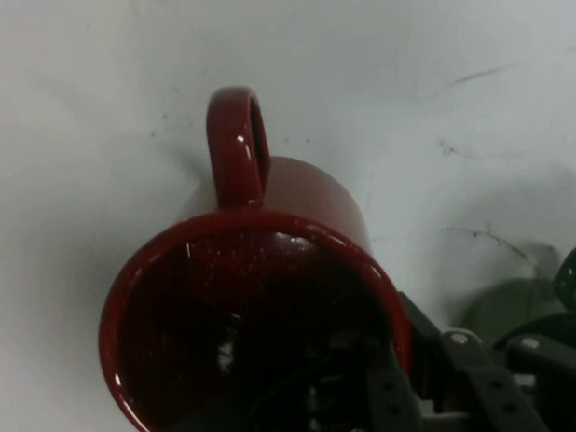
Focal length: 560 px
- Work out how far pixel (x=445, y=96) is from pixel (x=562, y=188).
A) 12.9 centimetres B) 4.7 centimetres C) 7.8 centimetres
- C
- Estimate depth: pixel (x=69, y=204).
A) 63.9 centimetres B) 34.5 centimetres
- B
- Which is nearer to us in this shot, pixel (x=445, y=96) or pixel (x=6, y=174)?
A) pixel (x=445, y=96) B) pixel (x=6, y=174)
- A
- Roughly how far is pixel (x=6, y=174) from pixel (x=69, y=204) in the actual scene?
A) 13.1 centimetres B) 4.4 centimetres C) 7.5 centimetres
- B
